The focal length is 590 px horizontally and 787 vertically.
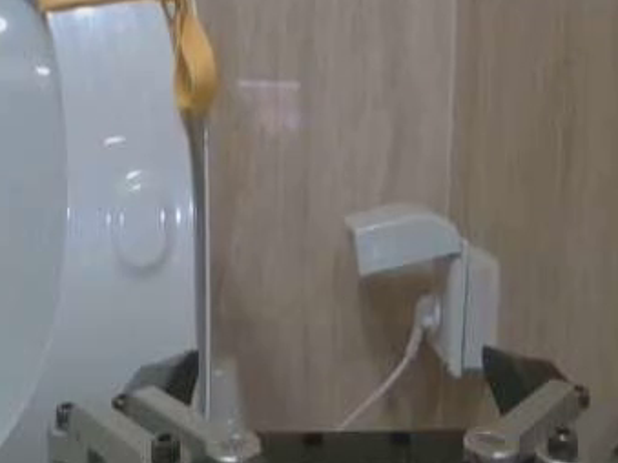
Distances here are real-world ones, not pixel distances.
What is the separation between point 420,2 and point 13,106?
1.415ft

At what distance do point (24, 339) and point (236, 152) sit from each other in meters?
0.27

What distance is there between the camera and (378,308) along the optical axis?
648mm

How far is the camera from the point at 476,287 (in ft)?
1.82

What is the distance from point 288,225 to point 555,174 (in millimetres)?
270

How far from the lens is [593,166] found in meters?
0.44

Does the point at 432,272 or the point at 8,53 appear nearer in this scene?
the point at 8,53

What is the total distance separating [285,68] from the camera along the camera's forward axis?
2.087 ft

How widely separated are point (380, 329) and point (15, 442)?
0.39 meters

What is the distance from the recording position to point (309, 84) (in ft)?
2.10

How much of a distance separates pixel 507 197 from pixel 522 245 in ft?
0.14

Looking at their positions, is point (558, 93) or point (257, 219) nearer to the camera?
point (558, 93)

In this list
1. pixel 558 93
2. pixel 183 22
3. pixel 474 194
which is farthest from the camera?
pixel 474 194

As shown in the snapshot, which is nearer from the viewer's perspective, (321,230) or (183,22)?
(183,22)

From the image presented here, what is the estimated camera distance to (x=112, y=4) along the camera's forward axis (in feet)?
1.27

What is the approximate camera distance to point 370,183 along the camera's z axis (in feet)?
2.14

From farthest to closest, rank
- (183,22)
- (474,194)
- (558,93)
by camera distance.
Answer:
(474,194) → (558,93) → (183,22)

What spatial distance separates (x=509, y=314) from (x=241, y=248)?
0.27 meters

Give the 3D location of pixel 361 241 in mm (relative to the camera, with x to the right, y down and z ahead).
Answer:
(49, 6, 544)

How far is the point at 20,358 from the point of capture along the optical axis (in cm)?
41.9

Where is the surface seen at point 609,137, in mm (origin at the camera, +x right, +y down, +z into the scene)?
(218, -51, 422)

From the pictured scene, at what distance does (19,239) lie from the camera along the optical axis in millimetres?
424

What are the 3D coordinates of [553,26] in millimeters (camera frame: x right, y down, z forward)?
(208, -131, 494)
